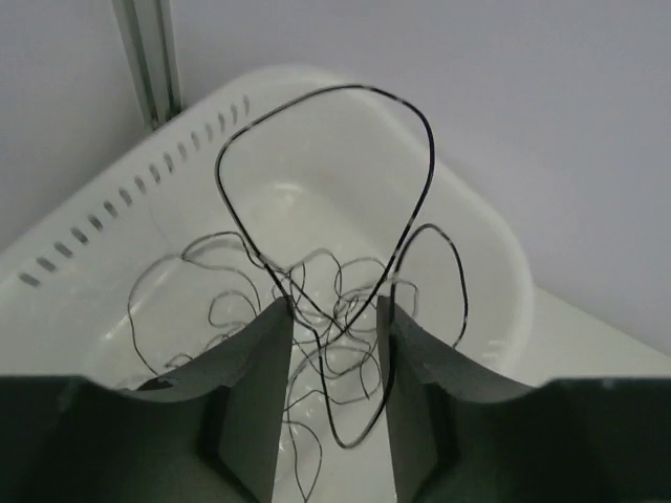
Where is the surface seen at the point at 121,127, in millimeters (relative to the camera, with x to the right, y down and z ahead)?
(-212, -127, 397)

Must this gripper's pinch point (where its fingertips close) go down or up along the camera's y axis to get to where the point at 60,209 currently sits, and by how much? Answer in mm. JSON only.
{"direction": "up", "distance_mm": 46}

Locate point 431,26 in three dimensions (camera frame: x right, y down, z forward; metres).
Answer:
(0.059, -0.146, 0.258)

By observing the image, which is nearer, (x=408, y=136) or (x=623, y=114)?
(x=623, y=114)

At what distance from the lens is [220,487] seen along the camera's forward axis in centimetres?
6.9

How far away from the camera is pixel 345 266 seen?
1.444 ft

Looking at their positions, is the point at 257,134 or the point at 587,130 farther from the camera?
the point at 257,134

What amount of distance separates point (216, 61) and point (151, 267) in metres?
0.193

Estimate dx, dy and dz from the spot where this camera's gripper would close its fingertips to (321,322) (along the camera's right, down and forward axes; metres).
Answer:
(-0.015, 0.048, 0.269)

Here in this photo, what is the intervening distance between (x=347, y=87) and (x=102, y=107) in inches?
8.41

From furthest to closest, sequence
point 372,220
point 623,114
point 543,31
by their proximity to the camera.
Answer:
point 372,220, point 623,114, point 543,31

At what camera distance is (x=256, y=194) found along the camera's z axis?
41.8 cm

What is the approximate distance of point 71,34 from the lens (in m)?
0.280

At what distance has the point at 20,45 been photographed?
0.800ft

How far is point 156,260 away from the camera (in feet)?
1.170

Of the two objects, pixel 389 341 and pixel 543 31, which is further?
pixel 543 31

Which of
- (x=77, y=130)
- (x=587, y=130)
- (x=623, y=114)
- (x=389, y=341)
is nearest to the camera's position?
(x=389, y=341)

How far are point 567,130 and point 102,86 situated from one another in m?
0.367

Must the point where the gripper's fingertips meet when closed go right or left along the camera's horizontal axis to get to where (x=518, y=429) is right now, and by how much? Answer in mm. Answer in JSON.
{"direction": "right", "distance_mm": 20}

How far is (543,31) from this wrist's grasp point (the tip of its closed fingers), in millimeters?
208

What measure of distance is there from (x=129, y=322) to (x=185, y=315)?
4.7 cm

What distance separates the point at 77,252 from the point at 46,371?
0.088 meters

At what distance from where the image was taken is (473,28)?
0.249 meters

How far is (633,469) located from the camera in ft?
0.096

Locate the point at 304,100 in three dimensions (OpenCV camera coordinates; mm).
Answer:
(-27, -127, 331)

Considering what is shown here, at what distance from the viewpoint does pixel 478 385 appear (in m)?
0.072

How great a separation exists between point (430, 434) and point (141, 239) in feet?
0.983
